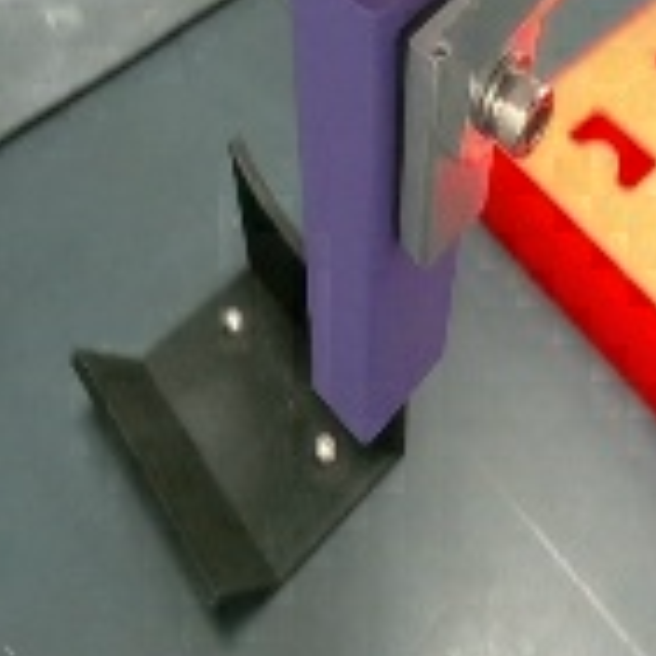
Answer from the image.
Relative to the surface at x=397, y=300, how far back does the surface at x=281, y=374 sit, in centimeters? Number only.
19.8

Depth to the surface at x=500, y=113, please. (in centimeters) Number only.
11.5

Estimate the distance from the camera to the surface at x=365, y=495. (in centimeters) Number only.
34.2

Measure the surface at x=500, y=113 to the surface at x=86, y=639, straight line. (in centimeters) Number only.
27.8

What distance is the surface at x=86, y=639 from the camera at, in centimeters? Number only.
32.2

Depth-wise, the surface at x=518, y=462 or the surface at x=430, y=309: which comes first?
surface at x=430, y=309

